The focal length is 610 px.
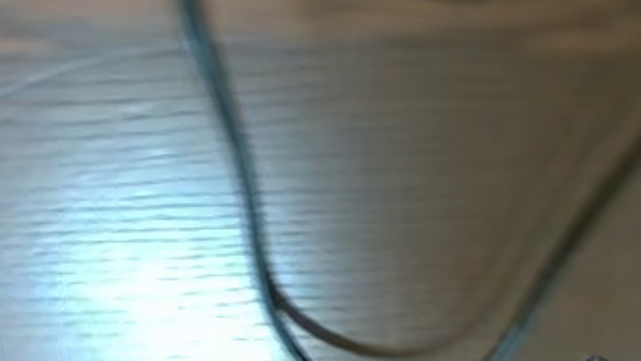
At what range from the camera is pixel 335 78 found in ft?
0.619

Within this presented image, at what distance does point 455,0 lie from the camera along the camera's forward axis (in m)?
0.183

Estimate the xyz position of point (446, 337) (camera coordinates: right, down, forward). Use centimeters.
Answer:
(4.8, 6.0, 22.7)

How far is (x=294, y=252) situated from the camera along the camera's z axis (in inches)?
8.25

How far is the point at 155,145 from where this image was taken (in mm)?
193

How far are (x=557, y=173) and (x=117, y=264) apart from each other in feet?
0.499

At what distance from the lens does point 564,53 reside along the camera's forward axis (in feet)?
0.626

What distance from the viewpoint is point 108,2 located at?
0.177 metres

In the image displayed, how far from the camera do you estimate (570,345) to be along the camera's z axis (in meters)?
0.233

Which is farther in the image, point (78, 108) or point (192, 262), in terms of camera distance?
point (192, 262)

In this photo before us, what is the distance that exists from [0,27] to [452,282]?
0.164 metres

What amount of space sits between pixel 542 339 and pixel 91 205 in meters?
0.172

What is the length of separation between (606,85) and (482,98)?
42 millimetres

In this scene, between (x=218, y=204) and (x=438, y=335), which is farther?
(x=438, y=335)

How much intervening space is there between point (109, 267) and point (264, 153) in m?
0.066

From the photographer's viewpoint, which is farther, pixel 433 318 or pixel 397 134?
pixel 433 318

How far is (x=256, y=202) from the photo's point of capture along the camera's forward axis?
0.202 meters

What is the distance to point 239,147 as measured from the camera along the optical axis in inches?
7.67

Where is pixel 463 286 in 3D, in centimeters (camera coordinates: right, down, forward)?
(5.3, 3.9, 21.9)

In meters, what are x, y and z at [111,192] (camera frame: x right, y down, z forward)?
(-0.066, 0.004, 0.197)

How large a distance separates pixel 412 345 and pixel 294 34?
122 millimetres
